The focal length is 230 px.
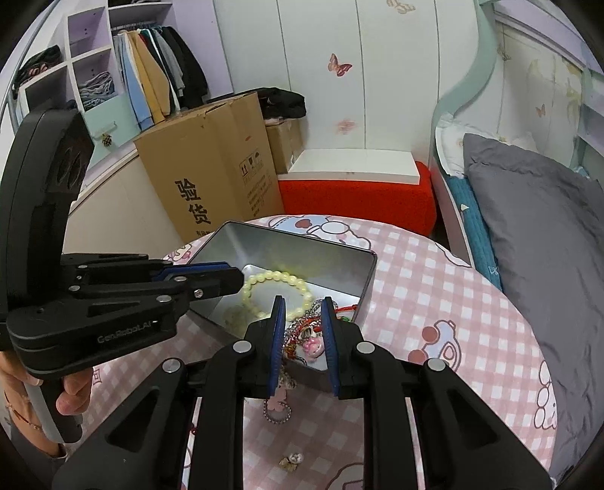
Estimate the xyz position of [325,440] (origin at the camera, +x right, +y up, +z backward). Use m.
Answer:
(0.018, -0.142, -0.126)

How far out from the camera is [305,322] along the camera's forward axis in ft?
0.65

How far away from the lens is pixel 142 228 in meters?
0.85

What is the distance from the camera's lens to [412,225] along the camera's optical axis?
107.1cm

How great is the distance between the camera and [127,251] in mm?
779

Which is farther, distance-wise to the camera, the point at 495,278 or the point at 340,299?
the point at 495,278

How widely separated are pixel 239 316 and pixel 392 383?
18.0 cm

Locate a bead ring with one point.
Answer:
(278, 403)

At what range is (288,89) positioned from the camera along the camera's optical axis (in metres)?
1.07

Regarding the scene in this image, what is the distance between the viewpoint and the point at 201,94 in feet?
3.34

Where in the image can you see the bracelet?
(272,277)

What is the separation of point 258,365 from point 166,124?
0.89 m

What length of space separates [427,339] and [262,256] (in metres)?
0.18

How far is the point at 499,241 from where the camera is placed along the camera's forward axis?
50.2cm

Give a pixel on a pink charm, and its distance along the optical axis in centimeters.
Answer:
(314, 345), 18.1 centimeters

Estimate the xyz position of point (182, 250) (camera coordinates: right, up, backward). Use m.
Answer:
(-0.168, -0.007, -0.302)

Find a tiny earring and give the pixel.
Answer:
(291,461)

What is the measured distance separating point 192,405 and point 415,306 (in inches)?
7.70

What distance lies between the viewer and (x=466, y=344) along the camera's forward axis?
0.15 m

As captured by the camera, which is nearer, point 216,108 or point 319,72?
point 216,108

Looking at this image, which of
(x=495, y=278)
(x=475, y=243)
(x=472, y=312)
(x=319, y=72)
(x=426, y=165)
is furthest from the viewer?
(x=426, y=165)
